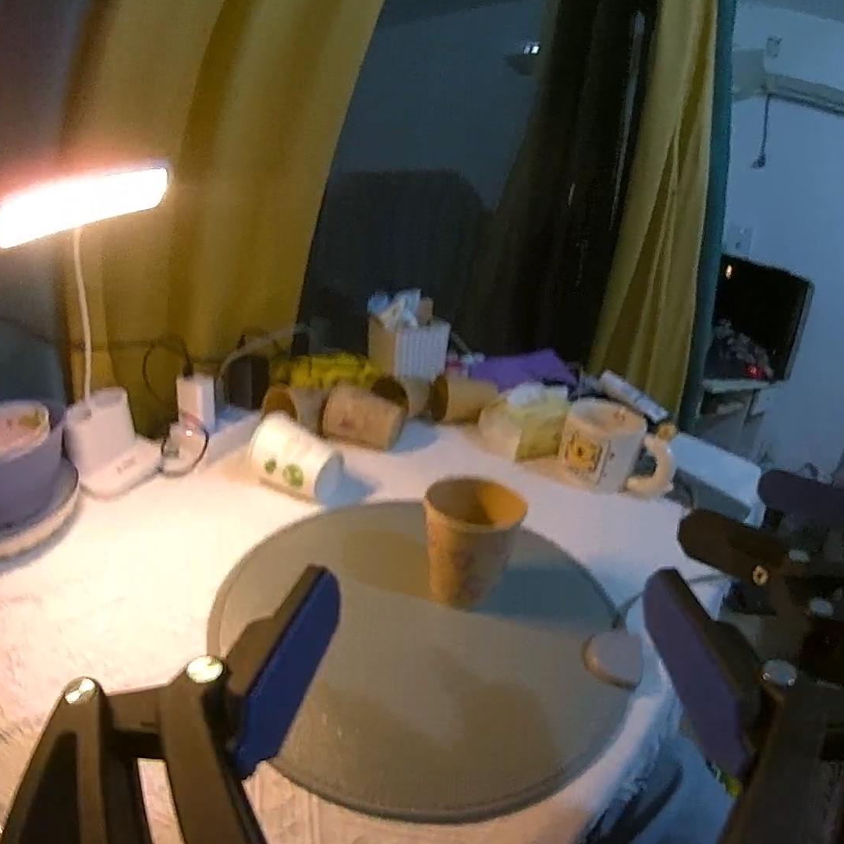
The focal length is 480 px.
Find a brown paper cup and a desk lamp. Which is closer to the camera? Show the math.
Brown paper cup: pixel (466, 554), depth ≈ 31.9 cm
Desk lamp: pixel (111, 459), depth ≈ 39.4 cm
Depths: 31.9 < 39.4
Closer to the camera: brown paper cup
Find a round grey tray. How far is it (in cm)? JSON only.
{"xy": [436, 712], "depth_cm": 26.1}
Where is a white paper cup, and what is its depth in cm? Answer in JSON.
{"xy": [289, 459], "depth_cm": 42.7}
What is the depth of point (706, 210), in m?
1.136
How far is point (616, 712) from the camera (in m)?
0.276
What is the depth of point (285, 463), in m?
0.427
